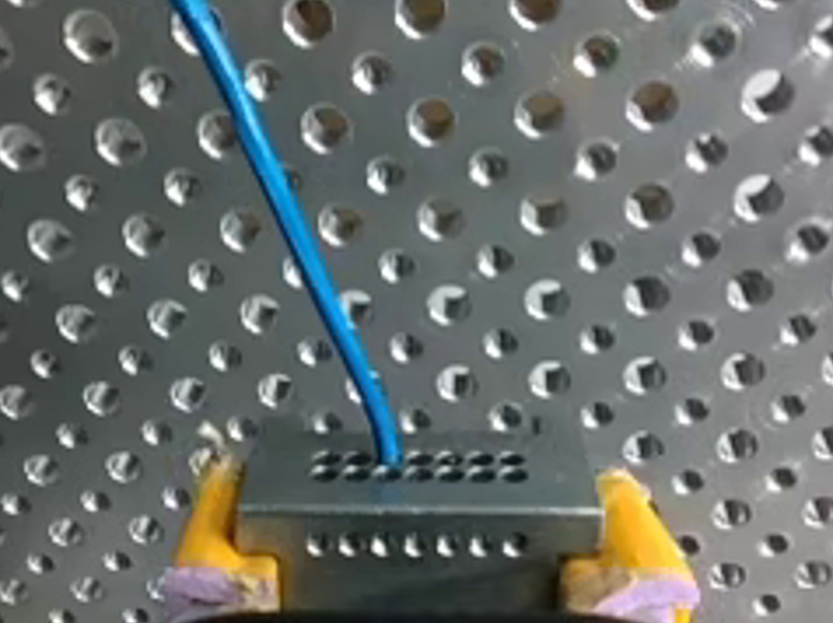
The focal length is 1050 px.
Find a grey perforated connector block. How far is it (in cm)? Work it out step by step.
Position in the image: (446, 533)
Edge pixels: (239, 517), (599, 526)
Apparent size = √((599 - 239)² + (526 - 517)²) = 360 px
True size ≈ 3.9 cm
Distance = focal length × true size / apparent size = 1050 × 3.9 / 360 = 11.4 cm
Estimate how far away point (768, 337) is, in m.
0.215
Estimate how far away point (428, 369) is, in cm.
22.5
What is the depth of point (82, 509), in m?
0.255
